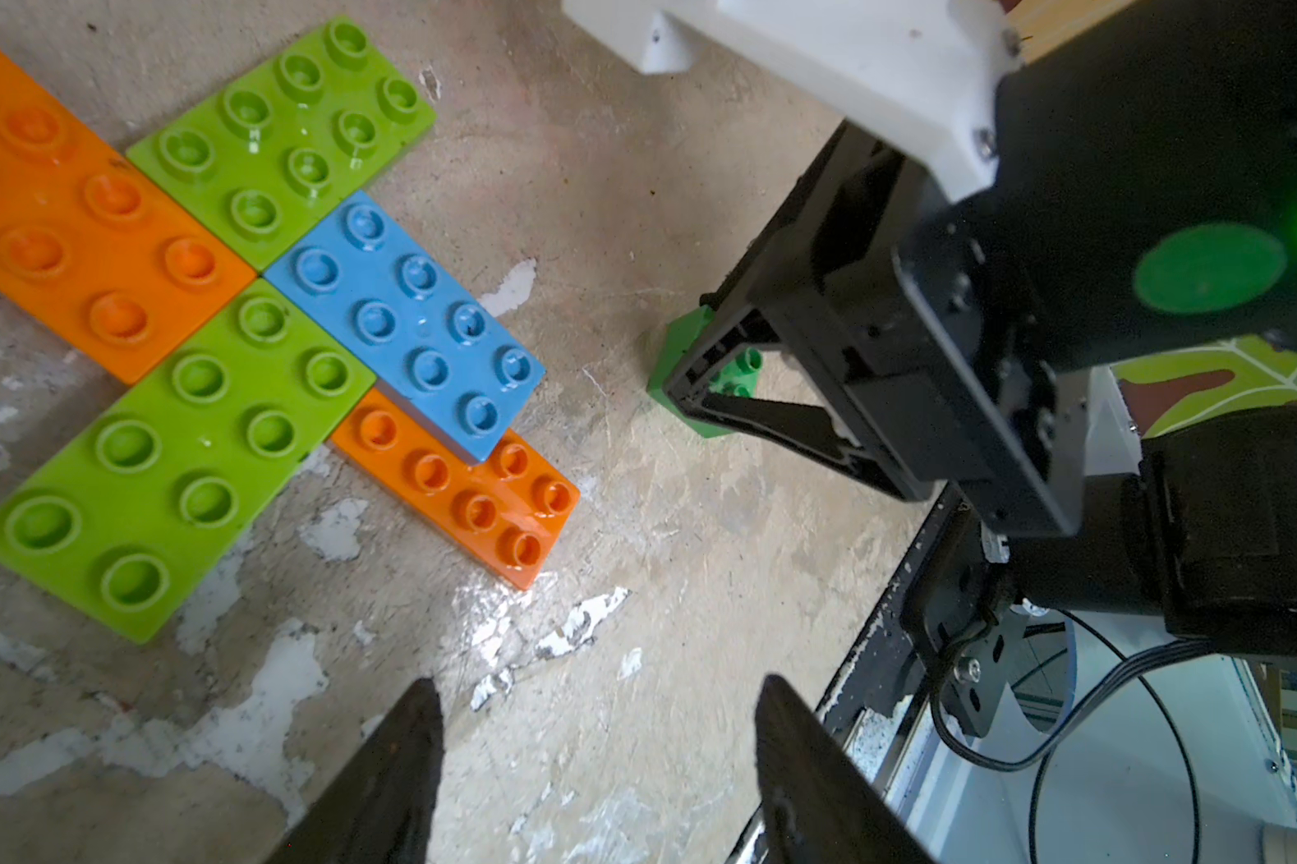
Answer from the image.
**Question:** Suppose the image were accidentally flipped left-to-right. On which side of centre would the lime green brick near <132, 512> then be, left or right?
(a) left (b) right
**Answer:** b

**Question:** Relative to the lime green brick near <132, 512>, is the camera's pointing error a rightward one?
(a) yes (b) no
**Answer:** a

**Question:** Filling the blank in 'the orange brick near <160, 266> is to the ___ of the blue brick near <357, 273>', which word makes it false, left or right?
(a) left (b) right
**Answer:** b

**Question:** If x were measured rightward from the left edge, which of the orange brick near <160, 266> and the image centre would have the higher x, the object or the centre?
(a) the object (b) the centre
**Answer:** b

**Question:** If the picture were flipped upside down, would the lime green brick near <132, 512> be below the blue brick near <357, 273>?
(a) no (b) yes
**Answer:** a

